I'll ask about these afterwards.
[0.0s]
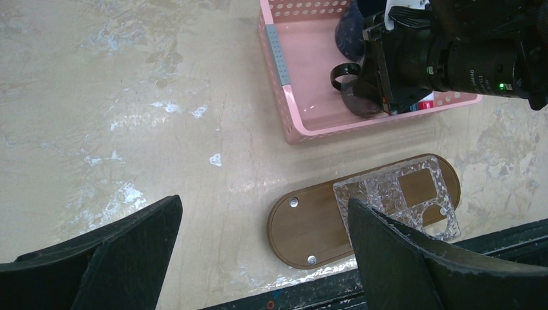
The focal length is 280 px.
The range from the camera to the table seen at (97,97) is 0.353 m.
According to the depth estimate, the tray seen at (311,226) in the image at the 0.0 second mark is 0.360 m from the camera.
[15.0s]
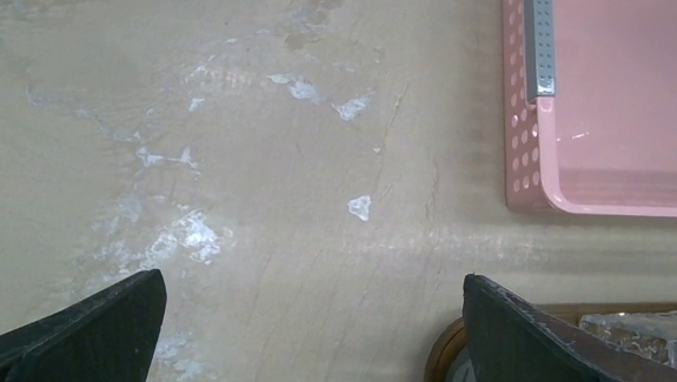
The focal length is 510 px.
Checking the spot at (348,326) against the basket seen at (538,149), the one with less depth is the basket seen at (538,149).
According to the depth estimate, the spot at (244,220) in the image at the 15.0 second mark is 0.345 m from the camera.
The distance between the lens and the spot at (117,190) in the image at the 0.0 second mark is 0.338 m.
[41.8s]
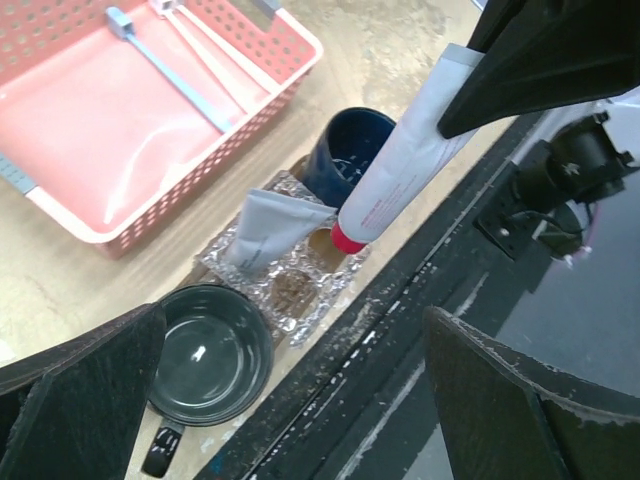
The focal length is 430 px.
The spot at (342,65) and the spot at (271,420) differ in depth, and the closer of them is the spot at (271,420).
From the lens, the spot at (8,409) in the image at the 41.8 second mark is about 0.070 m away.
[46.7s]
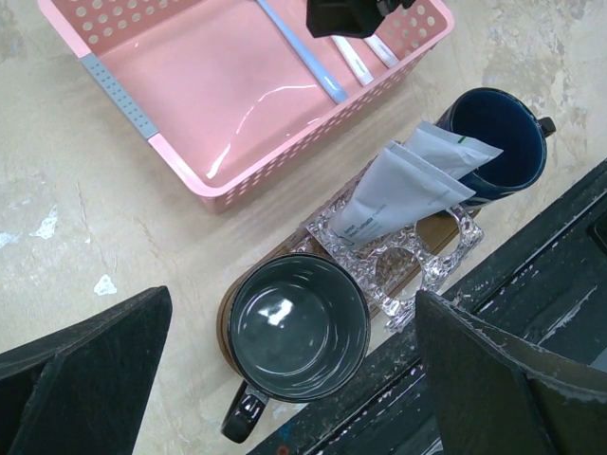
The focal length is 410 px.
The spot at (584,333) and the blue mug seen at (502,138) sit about 0.227 m from each other.
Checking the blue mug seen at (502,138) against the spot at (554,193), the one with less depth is the blue mug seen at (502,138).
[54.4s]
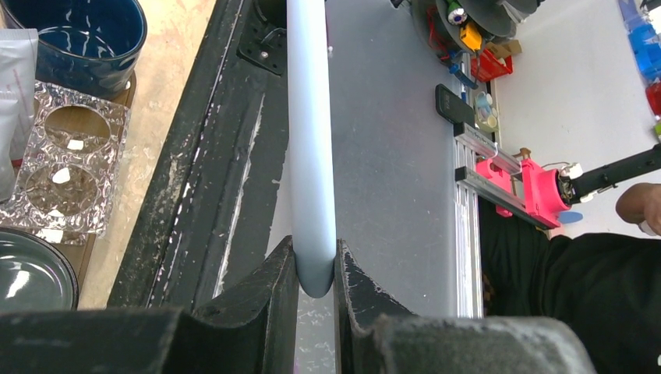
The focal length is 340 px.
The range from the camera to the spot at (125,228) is 0.333 m.
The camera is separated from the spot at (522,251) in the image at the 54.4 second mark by 0.919 m.
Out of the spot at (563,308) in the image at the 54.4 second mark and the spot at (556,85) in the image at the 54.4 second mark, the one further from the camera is the spot at (556,85) in the image at the 54.4 second mark.
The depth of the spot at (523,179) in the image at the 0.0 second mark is 0.496 m.
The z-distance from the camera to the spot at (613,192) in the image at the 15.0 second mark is 0.366 m.
